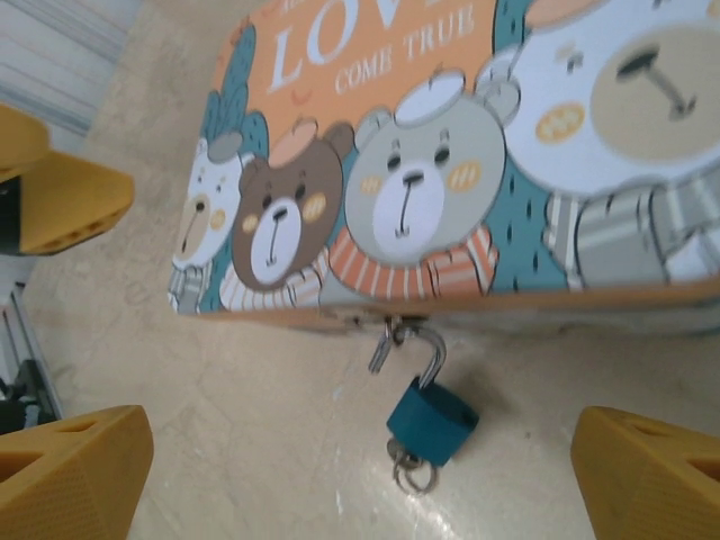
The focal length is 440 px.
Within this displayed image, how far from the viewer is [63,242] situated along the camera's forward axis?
228 mm

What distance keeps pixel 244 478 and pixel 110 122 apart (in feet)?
1.617

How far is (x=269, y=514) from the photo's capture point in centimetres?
20.6

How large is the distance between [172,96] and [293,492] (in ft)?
1.245

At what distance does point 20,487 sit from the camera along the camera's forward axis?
63 mm

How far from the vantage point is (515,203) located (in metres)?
0.086

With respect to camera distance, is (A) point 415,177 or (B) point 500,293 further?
(A) point 415,177

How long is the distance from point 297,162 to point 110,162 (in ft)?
1.492

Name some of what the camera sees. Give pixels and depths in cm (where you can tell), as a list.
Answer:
- little blue padlock (433,419): 14.1 cm
- clasp (388,329)
- key (411,467): 16.5 cm

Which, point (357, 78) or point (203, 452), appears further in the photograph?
point (203, 452)

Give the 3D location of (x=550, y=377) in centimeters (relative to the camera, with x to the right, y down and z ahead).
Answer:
(6.2, 3.6, 14.2)

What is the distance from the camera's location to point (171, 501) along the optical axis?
0.258 m

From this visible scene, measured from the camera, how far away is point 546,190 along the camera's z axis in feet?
0.270

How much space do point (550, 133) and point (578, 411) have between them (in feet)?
0.298

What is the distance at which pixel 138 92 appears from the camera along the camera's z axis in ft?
1.627

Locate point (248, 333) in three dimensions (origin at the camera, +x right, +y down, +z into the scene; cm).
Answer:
(-6.2, 3.8, 25.1)

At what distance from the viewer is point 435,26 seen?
11.3 cm

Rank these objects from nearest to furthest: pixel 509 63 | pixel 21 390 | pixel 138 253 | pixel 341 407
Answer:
pixel 509 63, pixel 341 407, pixel 138 253, pixel 21 390
